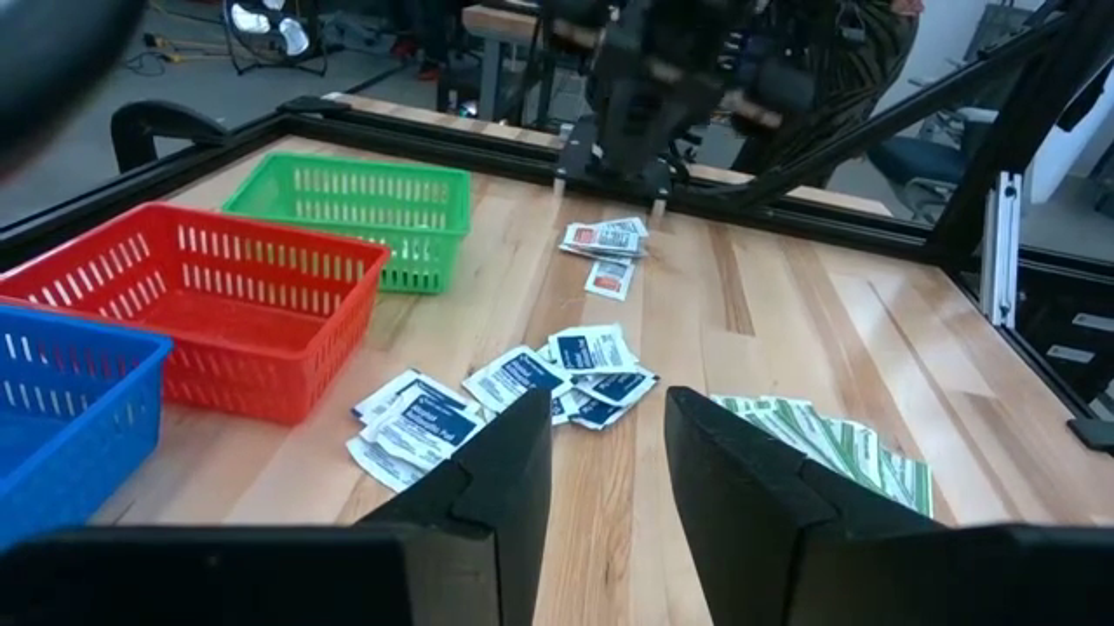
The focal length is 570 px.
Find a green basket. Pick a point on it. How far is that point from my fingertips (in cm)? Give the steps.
Where the fingertips would meet: at (613, 417), depth ~ 11.0 cm
Green basket: at (392, 206), depth ~ 46.0 cm
Ahead = object depth - fingertip depth = 46.0 - 11.0 = 35.0 cm
Right of the fingertips ~ -14.8 cm
Down from the fingertips ~ -11.1 cm
Straight-line distance = sqrt(ahead**2 + right**2 + down**2) = sqrt(35.0**2 + (-14.8)**2 + (-11.1)**2) = 39.6 cm
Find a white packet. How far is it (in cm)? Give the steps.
Pixel: (519, 372)
Edge pixels: (468, 389), (556, 366)
Size in the image = sqrt((556 - 468)**2 + (389 - 366)**2) = 91 px
True size ~ 5.5 cm
Depth = focal length * true size / size in the image = 570 * 5.5 / 91 = 34.5 cm
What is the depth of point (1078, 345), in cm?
60.5
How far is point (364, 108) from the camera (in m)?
0.70
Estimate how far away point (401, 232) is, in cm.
37.5
